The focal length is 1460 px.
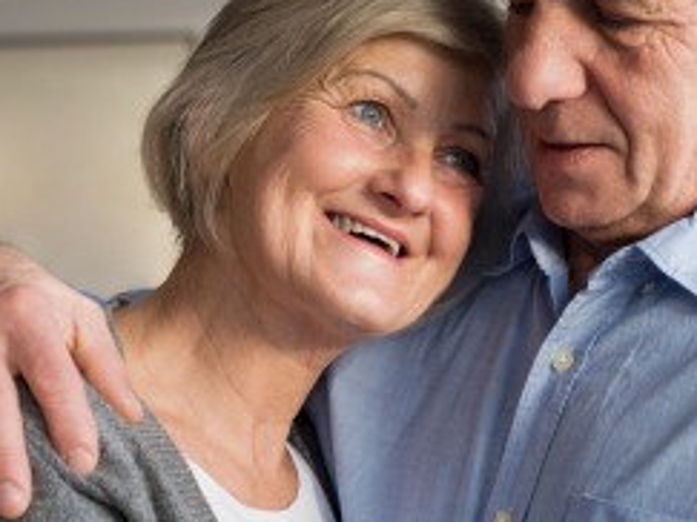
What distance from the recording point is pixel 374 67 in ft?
3.82

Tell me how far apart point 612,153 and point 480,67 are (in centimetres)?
15

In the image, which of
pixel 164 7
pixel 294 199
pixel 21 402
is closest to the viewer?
pixel 21 402

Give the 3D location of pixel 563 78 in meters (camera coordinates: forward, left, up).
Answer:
(1.12, -0.16, 0.14)

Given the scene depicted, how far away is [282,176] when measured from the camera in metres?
1.16

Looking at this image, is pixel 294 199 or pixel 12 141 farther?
pixel 12 141

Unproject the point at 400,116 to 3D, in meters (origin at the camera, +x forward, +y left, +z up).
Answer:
(1.17, -0.04, 0.12)

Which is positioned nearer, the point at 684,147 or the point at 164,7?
the point at 684,147

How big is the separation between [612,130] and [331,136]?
0.21 metres

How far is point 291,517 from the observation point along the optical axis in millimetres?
1176

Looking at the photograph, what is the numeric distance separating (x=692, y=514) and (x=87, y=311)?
448mm

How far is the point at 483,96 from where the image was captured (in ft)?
3.99

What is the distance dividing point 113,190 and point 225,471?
2908 mm

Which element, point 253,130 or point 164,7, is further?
point 164,7

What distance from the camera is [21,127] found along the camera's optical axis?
13.2 feet

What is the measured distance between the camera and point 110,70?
397cm

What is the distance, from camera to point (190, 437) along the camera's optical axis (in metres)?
1.13

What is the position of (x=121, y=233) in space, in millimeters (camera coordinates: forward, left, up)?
(3944, 618, 75)

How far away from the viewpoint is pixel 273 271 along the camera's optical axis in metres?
1.16

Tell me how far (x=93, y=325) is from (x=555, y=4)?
16.7 inches

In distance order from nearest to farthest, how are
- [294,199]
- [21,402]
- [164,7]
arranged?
[21,402] < [294,199] < [164,7]

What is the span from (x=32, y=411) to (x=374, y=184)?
13.4 inches

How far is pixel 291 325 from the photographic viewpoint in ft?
3.92
